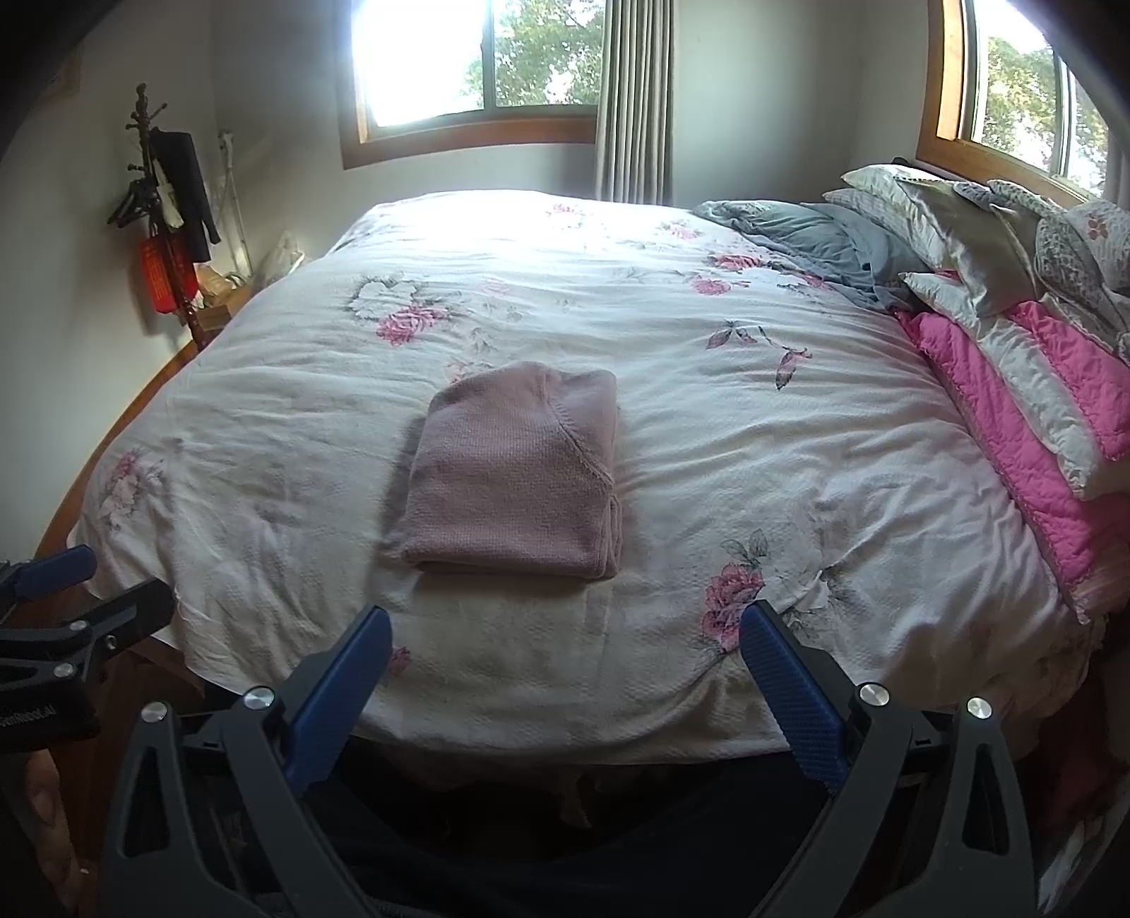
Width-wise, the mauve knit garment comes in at 20.9cm.
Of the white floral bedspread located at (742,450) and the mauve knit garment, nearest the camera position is the mauve knit garment.
